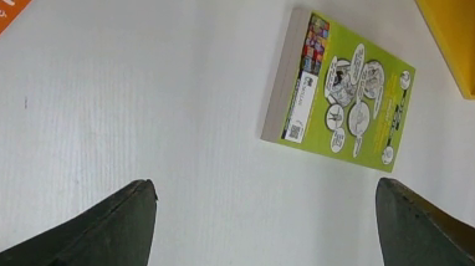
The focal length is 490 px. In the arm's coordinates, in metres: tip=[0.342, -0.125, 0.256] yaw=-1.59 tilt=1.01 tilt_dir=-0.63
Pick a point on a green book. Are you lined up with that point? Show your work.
Green book: at (338, 103)
Where the gripper would land if lowered straight down: (31, 132)
Gap right in the picture ≈ 0.290 m
Gap up in the picture ≈ 0.009 m
Picture right, in the arm's axes = (cos(yaw), sin(yaw)) = (cos(-1.59), sin(-1.59)) = (-0.019, -1.000)
Picture up, in the arm's axes = (-sin(yaw), cos(yaw)) = (1.000, -0.019)
Move = gap right × picture right + gap up × picture up = 0.290 × (-0.019, -1.000) + 0.009 × (1.000, -0.019) = (0.003, -0.290) m
Goal = tip + move = (0.342, -0.125) + (0.003, -0.290) = (0.345, -0.415) m
Length of the move = √(0.003² + (-0.290)²) = 0.290 m
Lined up (within 0.02 m)? 0.290 ≥ 0.02, so no
